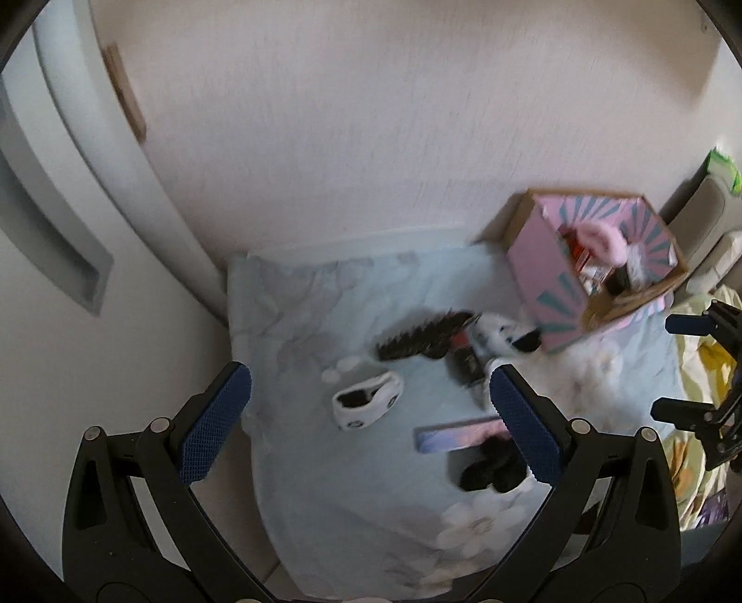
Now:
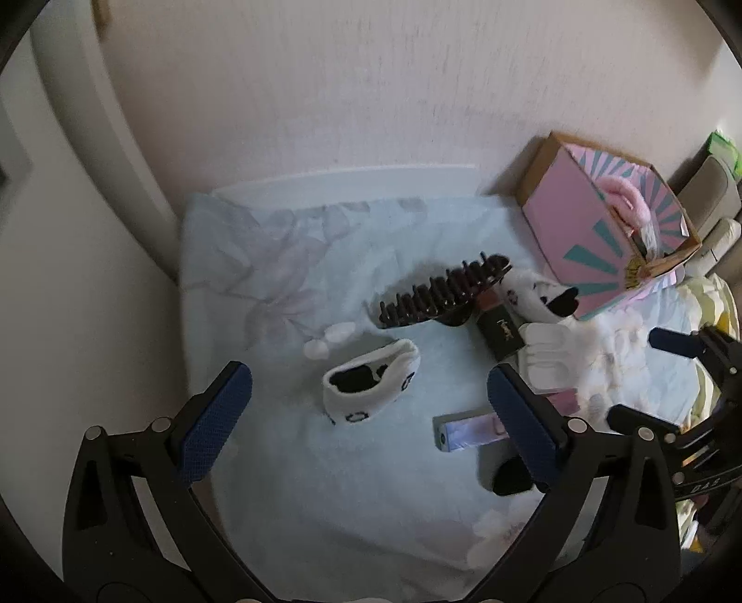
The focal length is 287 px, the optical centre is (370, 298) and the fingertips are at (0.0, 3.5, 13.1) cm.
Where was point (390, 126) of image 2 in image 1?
[385, 202]
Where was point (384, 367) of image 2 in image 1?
[375, 391]
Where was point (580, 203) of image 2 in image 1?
[547, 255]
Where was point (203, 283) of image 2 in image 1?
[247, 329]
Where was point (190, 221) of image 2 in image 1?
[233, 279]
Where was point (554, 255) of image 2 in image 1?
[530, 297]
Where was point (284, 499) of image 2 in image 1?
[301, 484]
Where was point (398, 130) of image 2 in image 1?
[392, 204]
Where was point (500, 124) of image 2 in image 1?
[480, 188]
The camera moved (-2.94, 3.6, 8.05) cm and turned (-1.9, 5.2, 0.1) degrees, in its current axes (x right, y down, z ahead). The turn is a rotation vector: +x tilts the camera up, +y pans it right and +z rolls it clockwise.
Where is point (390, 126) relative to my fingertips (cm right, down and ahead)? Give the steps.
Same point in image 1: (385, 202)
Lens distortion: too large to triangulate
Depth by eye ≈ 22.0 cm
Right of the camera ≈ 1.7 cm
Down from the camera ≈ -15.2 cm
From the fingertips = (right, down, depth) - fingertips = (1.7, -15.2, 22.0) - (0.0, 3.5, 13.1) = (1.7, -18.7, 8.9) cm
Between the fingers? no
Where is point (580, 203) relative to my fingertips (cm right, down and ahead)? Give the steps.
Same point in image 1: (547, 255)
Lens distortion: too large to triangulate
Depth by eye ≈ 21.1 cm
Right of the camera ≈ 20.3 cm
Down from the camera ≈ -9.2 cm
From the fingertips = (right, down, depth) - fingertips = (20.3, -9.2, 21.1) - (0.0, 3.5, 13.1) = (20.3, -12.7, 8.0) cm
Between the fingers? no
